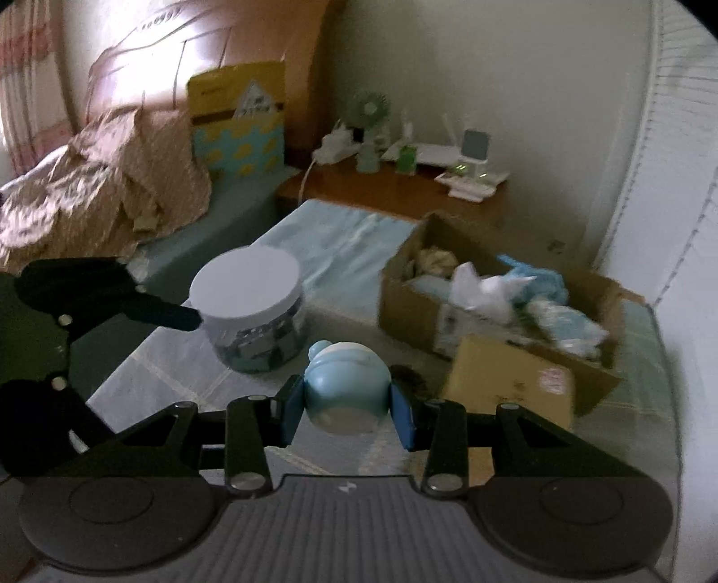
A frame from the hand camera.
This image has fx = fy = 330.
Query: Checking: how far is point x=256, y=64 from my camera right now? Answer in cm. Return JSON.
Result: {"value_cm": 62.6}
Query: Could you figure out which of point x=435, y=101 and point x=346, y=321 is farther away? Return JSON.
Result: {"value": "point x=435, y=101"}
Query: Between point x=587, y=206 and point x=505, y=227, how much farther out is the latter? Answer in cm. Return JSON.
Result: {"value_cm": 18.1}
